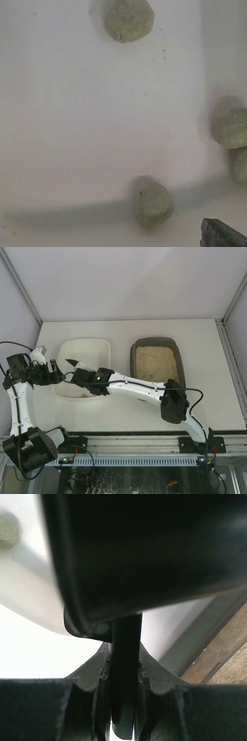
**Question:** Length of the straight line joining the spot at pixel (138, 110) and the white rectangular plastic tray located at (42, 121) (mm)? A rough figure will do. Write numbers in words.
**Answer:** seventy-two millimetres

**Question:** distance camera the white rectangular plastic tray located at (42, 121)
(in mm) A rough figure will do. Write numbers in words.
**Answer:** two hundred ninety-three millimetres

**Question:** Estimate the true distance between the spot at pixel (146, 167) and the spot at pixel (64, 155). (in mm) A rough figure will do. Write numbers in words.
**Answer:** sixty-four millimetres

**Question:** I'd like the distance from the camera to the spot at pixel (64, 155). (in mm) A rough figure will do. Write numbers in words.
**Answer:** two hundred ninety-eight millimetres

